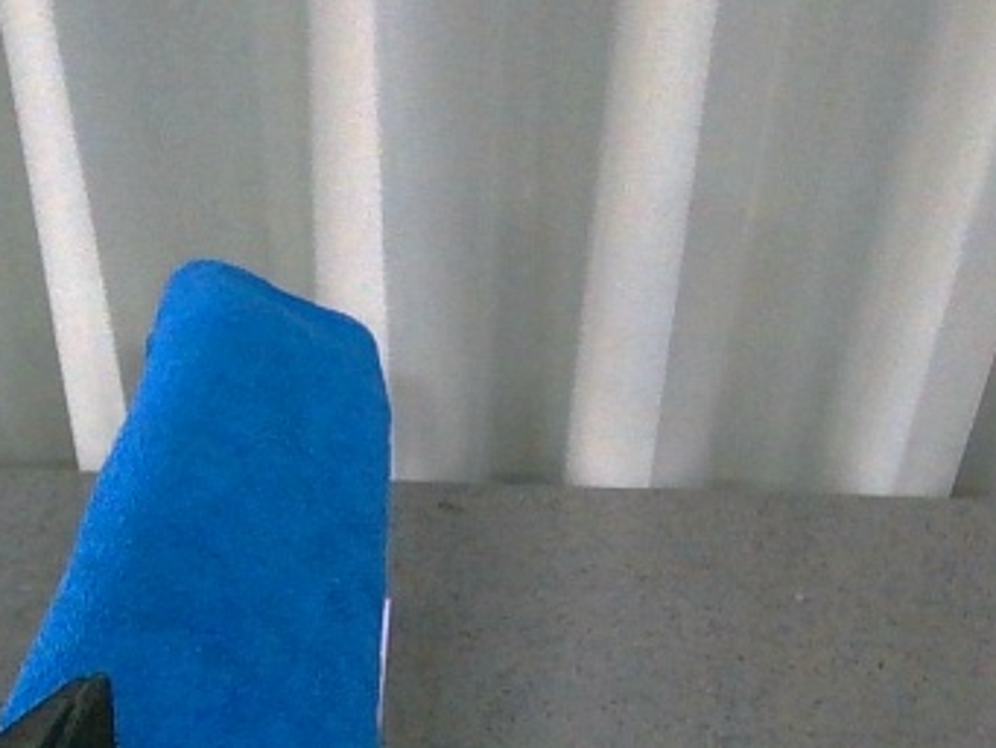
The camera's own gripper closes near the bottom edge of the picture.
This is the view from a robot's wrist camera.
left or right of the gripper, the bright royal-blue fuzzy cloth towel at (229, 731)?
left
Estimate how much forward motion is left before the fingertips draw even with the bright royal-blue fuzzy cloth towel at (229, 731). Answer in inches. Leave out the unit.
6.2
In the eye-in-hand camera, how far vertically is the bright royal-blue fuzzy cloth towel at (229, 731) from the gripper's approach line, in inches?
down 5.6
